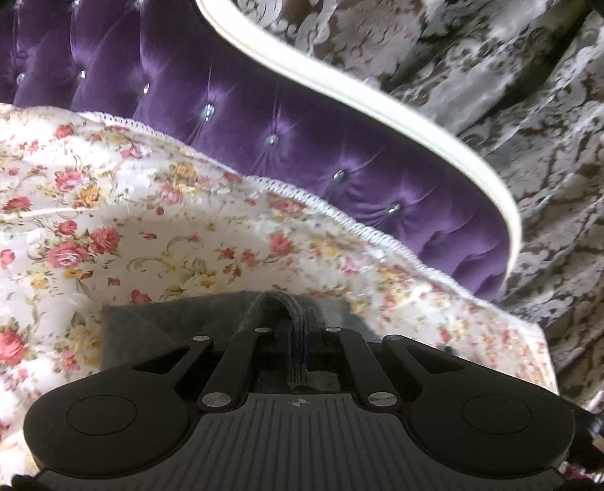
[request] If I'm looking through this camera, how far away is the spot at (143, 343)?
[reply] Around 4.5 inches.
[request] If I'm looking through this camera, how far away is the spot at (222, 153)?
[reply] Around 12.5 inches.
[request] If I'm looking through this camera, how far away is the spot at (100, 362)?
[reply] Around 4.1 inches.
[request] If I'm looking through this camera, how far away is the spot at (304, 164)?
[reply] Around 13.1 inches.
